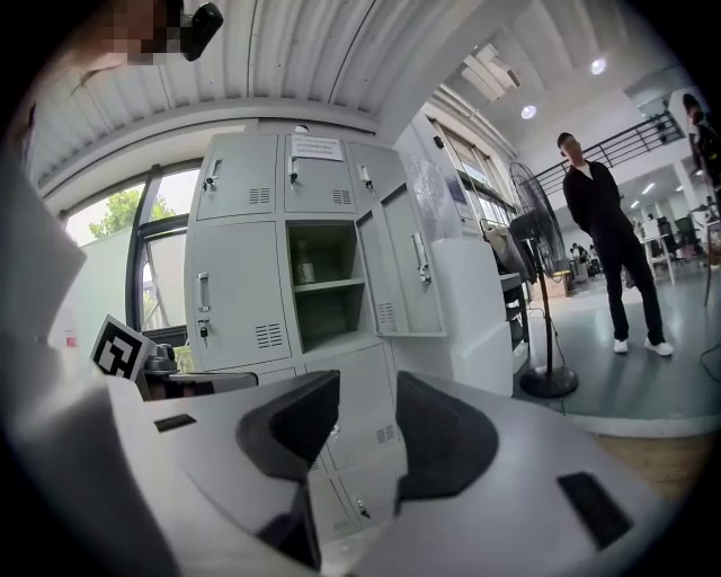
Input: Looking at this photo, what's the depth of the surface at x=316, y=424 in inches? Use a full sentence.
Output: In camera coordinates, the surface at x=316, y=424 has a depth of 2.8 inches.
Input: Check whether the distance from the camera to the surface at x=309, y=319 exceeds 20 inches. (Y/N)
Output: Y
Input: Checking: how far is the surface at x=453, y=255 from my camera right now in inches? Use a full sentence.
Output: The depth at the surface at x=453, y=255 is 27.1 inches.
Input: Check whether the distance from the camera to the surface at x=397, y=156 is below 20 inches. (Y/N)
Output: N
